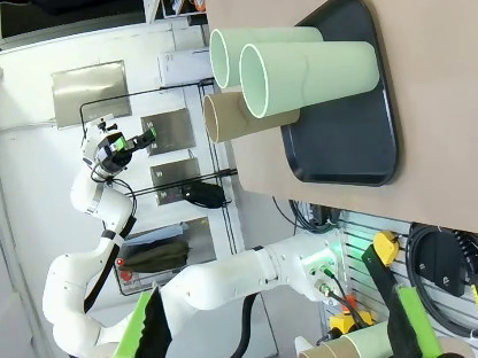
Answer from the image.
Operator: Confirm or deny: the mint green cup at (285, 75) is wider than 4 cm. (Y/N)
Robot: Y
Operator: Guess the length of the mint green cup at (285, 75). Report lengths in cm. Leave out the unit.
Robot: 17.0
Operator: How much distance lies between the tray at (341, 142) and the mint green cup at (285, 75), point to point in cm? Leave out the unit.
Robot: 21.9
Operator: Can you tell me whether the mint green cup at (285, 75) or the tray is closer to the camera?
Robot: mint green cup
